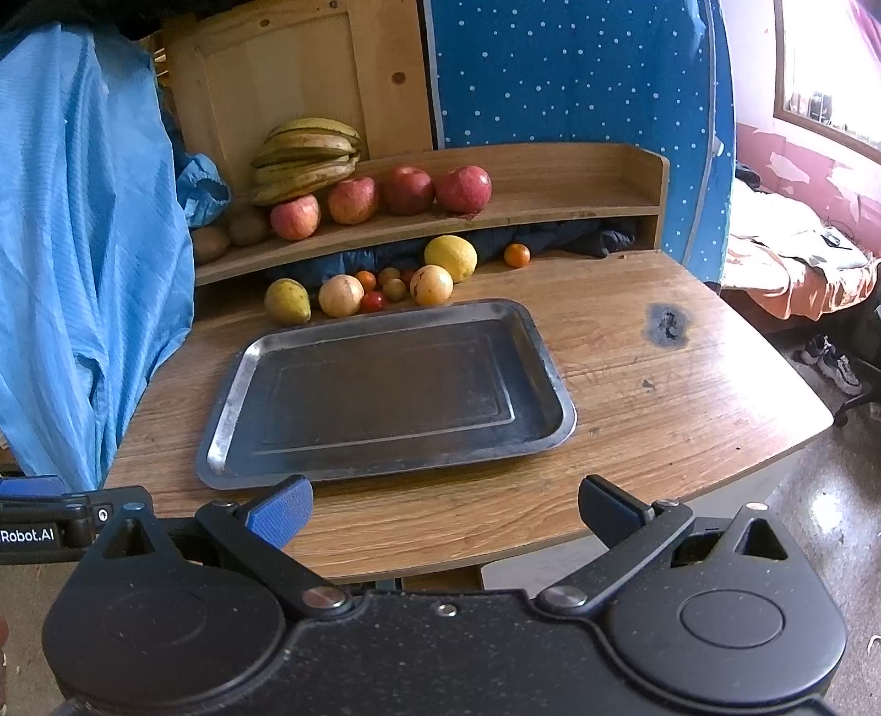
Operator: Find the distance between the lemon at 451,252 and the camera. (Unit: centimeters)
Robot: Approximately 45.7 centimeters.
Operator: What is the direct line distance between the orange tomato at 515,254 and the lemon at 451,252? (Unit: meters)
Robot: Approximately 0.091 meters.
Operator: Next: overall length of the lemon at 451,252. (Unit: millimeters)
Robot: Approximately 62 millimeters.
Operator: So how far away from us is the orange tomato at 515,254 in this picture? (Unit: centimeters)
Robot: Approximately 49.6 centimeters.
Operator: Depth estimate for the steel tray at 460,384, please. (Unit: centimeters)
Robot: Approximately 35.6 centimeters.
